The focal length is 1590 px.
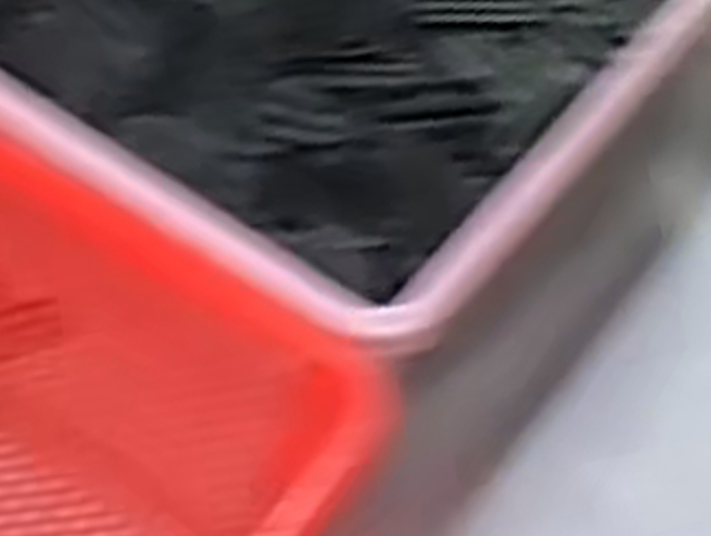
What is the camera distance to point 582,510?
0.665 meters

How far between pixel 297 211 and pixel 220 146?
1.81 inches

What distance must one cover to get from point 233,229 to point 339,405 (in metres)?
0.071

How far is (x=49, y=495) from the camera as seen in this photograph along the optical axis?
626 mm

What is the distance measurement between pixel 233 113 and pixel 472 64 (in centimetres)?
11.3

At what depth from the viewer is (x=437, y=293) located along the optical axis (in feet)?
1.789

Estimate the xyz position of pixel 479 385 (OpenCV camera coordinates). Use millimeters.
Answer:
(52, 49, 677)

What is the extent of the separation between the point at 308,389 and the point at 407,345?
0.037 m

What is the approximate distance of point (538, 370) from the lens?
2.265ft

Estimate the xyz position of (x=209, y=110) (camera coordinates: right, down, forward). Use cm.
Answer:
(-6.2, -6.7, 67.4)

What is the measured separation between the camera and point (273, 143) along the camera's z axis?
0.670 metres

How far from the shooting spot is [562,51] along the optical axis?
72.8 cm

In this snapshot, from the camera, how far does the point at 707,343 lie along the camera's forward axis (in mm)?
711

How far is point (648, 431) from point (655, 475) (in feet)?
0.065

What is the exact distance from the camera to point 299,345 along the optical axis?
0.538m

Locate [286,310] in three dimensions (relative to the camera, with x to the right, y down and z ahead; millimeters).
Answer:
(-23, 14, 541)

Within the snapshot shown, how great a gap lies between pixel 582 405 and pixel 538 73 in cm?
14.7

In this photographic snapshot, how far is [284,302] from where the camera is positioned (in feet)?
1.773
